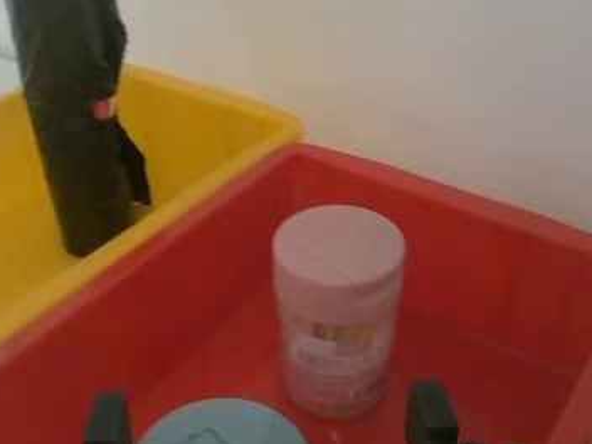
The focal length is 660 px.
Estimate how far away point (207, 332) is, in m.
0.32
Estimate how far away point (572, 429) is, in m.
0.19
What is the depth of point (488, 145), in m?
0.37
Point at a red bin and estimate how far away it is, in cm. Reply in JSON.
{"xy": [512, 317], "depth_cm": 29.4}
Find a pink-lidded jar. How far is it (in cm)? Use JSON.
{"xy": [340, 303], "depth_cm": 23.7}
